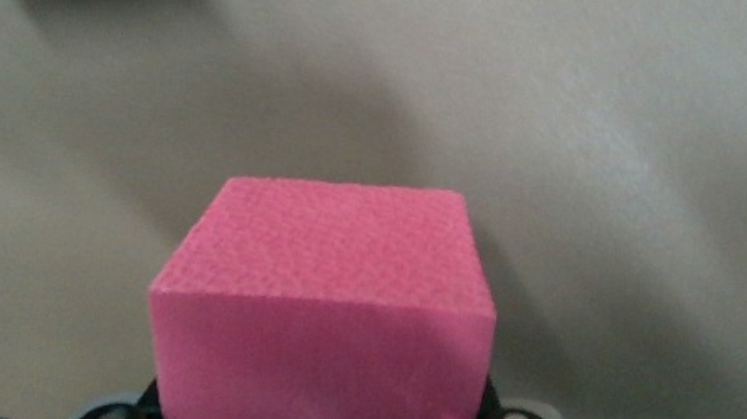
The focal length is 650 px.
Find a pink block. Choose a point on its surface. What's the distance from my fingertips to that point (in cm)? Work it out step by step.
Where the fingertips would meet: pixel (331, 383), depth ≈ 16.4 cm
Pink block: pixel (323, 310), depth ≈ 10.9 cm
Forward = object depth − fingertip depth = 10.9 − 16.4 = -5.5 cm
Right of the fingertips ≈ 0.2 cm
Down from the fingertips ≈ -3.3 cm
Straight-line distance = √(forward² + right² + down²) = √((-5.5)² + 0.2² + (-3.3)²) = 6.4 cm
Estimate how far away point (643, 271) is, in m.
0.216
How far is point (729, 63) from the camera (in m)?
0.200
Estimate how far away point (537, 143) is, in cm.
21.0
